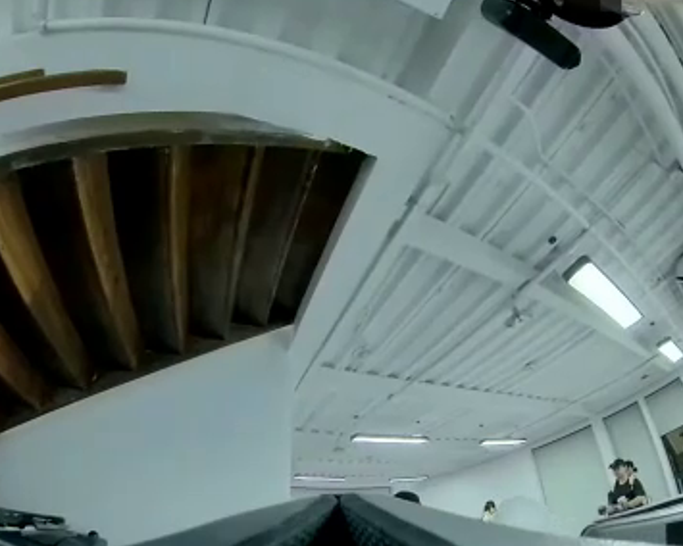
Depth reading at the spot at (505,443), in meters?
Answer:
4.42 metres.
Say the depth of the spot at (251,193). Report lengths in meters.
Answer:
Somewhere near 1.15 metres.
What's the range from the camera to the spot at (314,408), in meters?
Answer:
It's roughly 3.33 metres from the lens.
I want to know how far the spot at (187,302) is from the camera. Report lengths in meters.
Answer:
1.40 metres or so.
